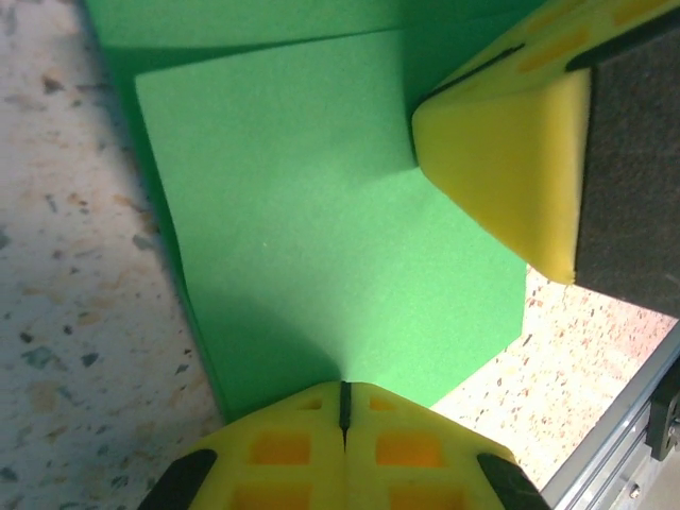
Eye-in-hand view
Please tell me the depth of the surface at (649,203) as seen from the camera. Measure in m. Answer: 0.055 meters
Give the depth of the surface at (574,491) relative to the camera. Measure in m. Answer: 0.223 meters
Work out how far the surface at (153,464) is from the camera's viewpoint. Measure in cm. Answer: 7.2 centimeters
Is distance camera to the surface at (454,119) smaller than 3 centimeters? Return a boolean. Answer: false
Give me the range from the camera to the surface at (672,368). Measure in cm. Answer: 27.2 centimeters
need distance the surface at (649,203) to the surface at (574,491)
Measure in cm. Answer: 23.3 centimeters
